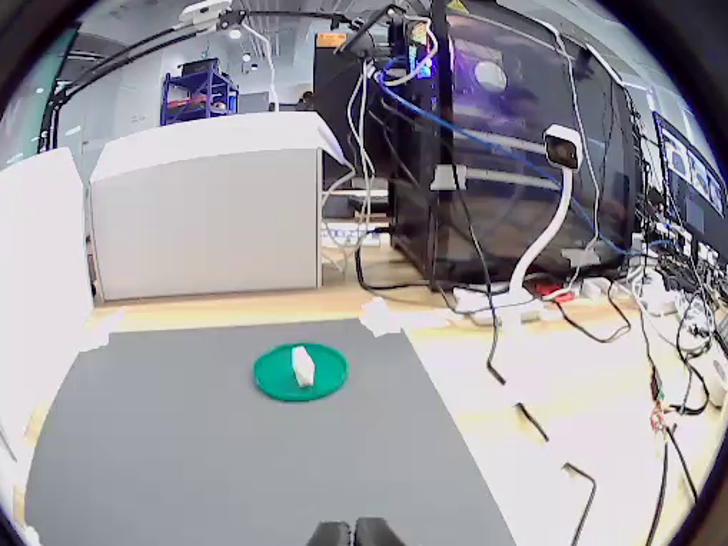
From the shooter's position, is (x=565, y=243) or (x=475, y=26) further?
(x=565, y=243)

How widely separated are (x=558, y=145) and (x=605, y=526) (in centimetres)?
43.0

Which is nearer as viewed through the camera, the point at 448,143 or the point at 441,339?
the point at 441,339

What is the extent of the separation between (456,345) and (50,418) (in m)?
0.447

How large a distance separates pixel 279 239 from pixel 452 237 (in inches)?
8.75

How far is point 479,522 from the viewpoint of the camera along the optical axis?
197 millimetres

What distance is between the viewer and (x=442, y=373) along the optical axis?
363 millimetres

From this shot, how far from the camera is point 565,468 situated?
0.231m

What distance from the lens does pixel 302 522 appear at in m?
0.202

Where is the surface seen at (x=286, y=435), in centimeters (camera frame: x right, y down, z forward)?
(-5.7, 12.1, 28.1)

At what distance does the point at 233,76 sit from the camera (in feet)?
16.365

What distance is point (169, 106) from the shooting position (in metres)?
4.076

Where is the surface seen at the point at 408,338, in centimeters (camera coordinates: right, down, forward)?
(4.7, 6.8, 42.5)

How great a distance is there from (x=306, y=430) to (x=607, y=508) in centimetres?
25.9

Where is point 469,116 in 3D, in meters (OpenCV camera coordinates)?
(0.140, -0.210, 0.469)

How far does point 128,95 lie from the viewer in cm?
370.3

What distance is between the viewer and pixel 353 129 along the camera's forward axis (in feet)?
2.019

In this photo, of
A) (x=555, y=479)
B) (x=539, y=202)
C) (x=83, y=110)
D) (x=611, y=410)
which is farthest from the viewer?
(x=83, y=110)

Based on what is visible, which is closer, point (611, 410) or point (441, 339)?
point (611, 410)

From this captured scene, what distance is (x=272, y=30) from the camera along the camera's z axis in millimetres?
4631

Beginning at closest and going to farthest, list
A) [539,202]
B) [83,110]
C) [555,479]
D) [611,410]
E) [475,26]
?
1. [555,479]
2. [611,410]
3. [475,26]
4. [539,202]
5. [83,110]

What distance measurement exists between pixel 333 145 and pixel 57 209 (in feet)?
1.329

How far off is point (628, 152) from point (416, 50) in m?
0.461
